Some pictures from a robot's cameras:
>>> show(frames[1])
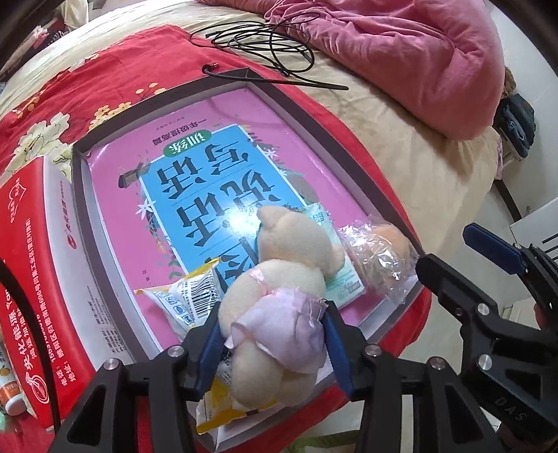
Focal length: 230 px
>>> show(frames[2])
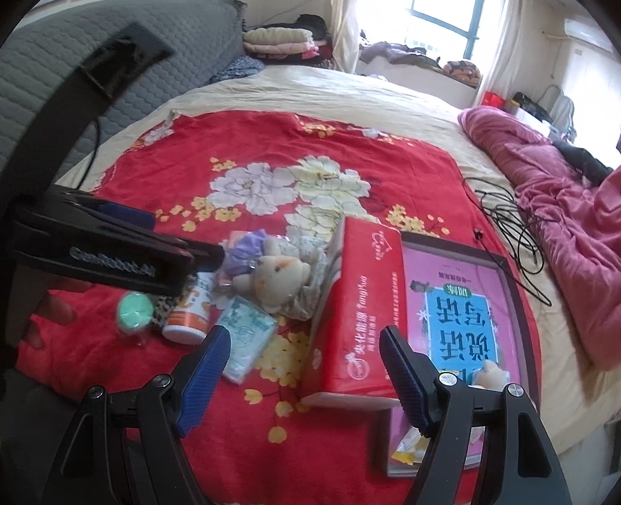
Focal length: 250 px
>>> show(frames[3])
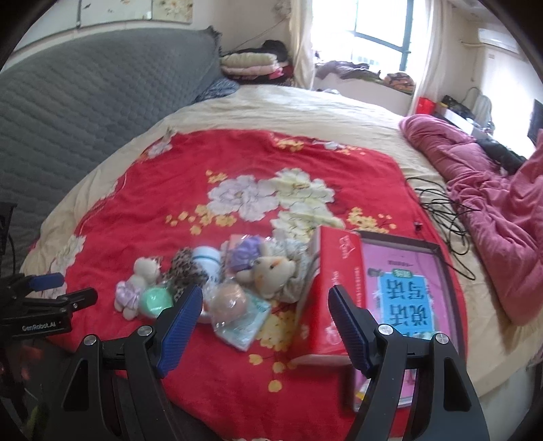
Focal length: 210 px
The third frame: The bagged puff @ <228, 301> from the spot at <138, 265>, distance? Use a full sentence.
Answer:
The 3D distance between the bagged puff @ <228, 301> and the spot at <138, 265> comes to 6.6 in.
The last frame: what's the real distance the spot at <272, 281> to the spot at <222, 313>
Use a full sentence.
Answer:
The spot at <272, 281> and the spot at <222, 313> sit about 3.1 in from each other.
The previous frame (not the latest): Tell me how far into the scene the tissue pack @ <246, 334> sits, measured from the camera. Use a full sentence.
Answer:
The z-distance from the camera to the tissue pack @ <246, 334> is 9.0 in.
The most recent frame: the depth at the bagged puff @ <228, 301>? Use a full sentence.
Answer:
Seen from the camera, the bagged puff @ <228, 301> lies at a depth of 9.4 in.
